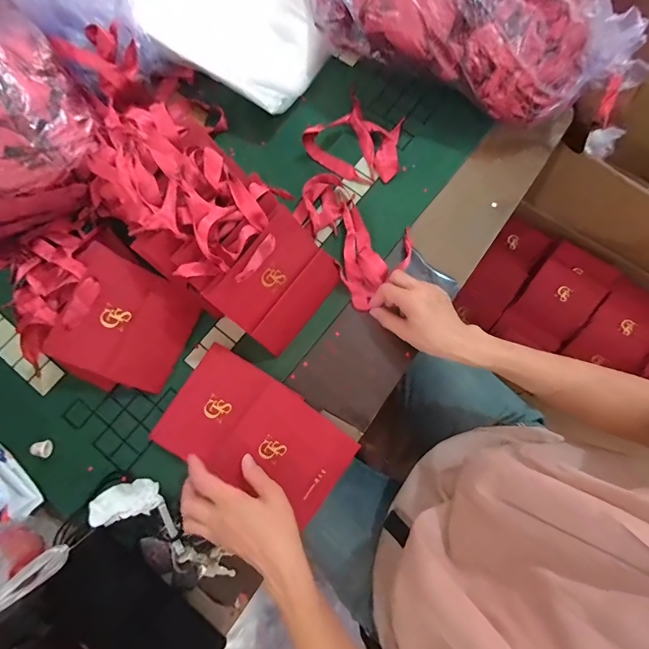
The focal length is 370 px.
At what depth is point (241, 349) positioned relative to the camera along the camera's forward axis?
482mm

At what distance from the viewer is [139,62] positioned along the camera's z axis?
1.717ft

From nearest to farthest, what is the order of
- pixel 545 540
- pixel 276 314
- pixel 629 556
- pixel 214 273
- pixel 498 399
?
pixel 629 556 → pixel 545 540 → pixel 214 273 → pixel 276 314 → pixel 498 399

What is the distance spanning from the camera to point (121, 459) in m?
0.464

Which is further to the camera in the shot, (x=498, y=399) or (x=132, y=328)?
(x=498, y=399)

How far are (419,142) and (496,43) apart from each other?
137 mm

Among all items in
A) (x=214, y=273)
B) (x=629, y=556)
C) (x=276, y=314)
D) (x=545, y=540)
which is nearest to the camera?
(x=629, y=556)

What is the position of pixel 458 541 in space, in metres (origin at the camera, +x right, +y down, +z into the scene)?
(0.131, 0.211, 0.358)

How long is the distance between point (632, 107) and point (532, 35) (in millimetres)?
850

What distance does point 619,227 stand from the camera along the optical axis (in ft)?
2.377

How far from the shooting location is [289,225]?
0.436 metres

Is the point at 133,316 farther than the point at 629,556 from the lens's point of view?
Yes

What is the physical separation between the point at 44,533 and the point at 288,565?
0.988 ft

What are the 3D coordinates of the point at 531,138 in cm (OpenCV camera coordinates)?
(31.3, -28.1, 55.8)

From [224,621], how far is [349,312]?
1.301 ft

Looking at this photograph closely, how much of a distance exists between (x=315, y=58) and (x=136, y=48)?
253 mm

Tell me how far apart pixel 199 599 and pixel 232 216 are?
0.441 meters

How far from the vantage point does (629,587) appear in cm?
21.5

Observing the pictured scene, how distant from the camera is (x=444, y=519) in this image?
15.33 inches

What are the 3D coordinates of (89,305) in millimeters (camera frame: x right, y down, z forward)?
(-280, -23, 440)

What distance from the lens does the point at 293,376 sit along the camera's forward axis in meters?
0.484

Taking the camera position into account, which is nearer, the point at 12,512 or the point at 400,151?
the point at 12,512

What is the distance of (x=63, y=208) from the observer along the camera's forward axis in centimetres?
49.1
